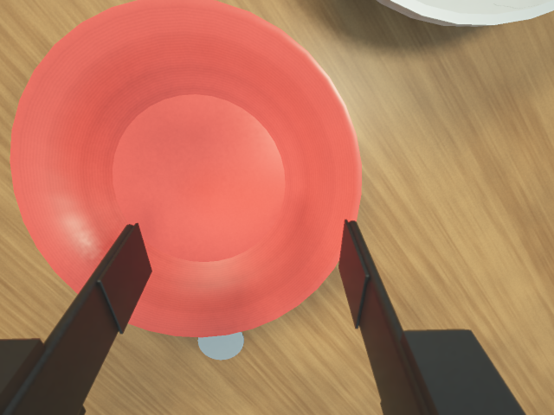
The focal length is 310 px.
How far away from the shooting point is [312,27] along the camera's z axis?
13.4 centimetres

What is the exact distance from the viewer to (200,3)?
111mm

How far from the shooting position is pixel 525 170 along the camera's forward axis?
0.157m

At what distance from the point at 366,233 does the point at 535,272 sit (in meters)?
0.102

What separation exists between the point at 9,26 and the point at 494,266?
0.854 feet

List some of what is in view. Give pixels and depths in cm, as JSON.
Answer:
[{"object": "plate", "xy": [188, 162], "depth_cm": 14.3}, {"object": "coin", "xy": [222, 346], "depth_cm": 17.4}]

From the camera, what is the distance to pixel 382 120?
5.75 inches

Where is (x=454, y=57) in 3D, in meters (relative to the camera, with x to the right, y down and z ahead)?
(0.081, -0.068, 0.140)

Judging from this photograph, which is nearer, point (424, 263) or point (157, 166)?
point (157, 166)

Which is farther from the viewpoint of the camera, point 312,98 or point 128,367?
point 128,367

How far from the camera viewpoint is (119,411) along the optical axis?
185 millimetres

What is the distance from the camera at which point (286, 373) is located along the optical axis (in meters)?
0.184

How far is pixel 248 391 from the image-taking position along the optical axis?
0.186 meters

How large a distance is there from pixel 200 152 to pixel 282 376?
0.457 ft

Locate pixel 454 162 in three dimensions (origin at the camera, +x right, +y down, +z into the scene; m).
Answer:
(0.088, -0.022, 0.154)

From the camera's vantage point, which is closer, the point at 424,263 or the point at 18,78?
the point at 18,78

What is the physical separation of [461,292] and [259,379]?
128mm

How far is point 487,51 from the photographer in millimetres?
140
